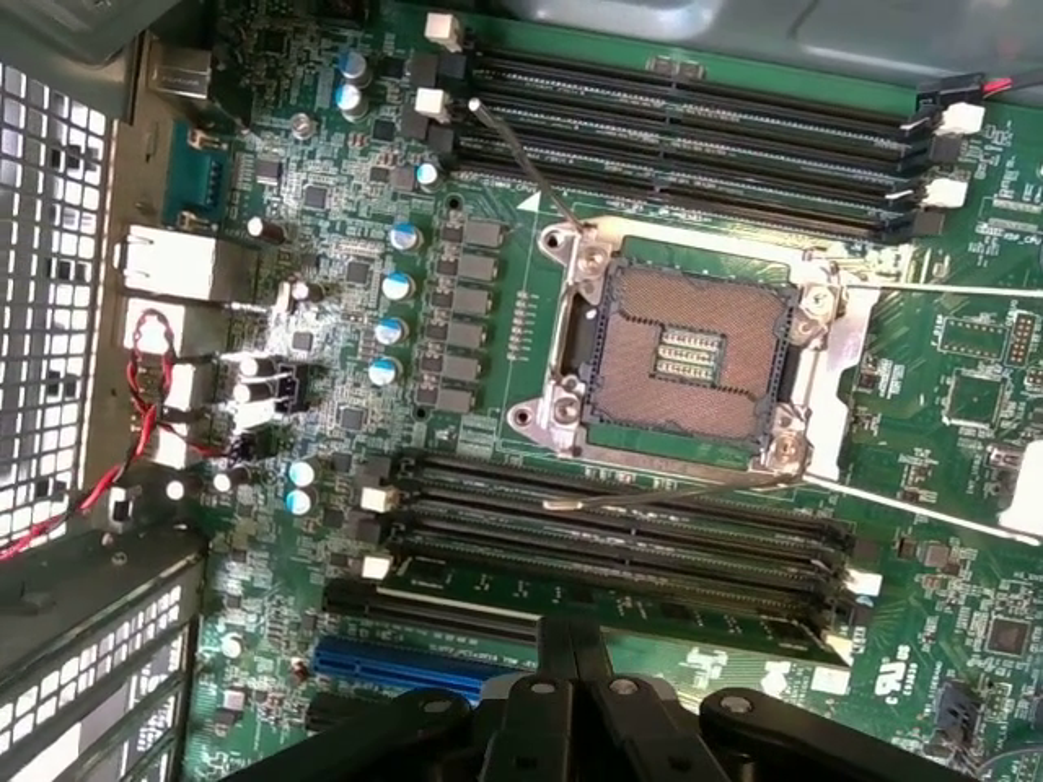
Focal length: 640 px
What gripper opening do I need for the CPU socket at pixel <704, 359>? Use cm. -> Just about 8.6cm.
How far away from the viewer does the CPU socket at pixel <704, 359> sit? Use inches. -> 7.9in, roughly.
